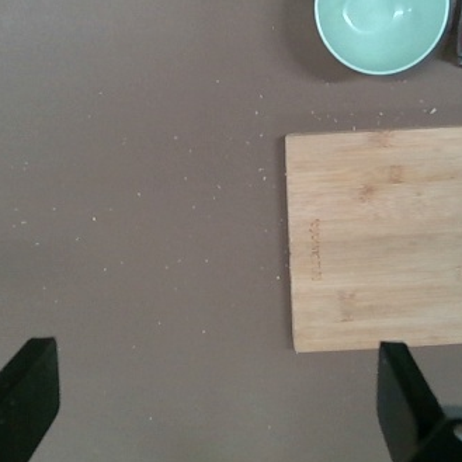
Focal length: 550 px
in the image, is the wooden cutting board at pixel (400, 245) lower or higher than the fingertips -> higher
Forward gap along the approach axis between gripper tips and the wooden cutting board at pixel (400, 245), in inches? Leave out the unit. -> 15.5
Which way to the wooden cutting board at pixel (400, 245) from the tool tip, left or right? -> right
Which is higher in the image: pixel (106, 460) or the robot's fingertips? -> the robot's fingertips
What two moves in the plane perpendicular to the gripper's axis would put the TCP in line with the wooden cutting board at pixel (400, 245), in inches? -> 6.4 right, 3.1 down
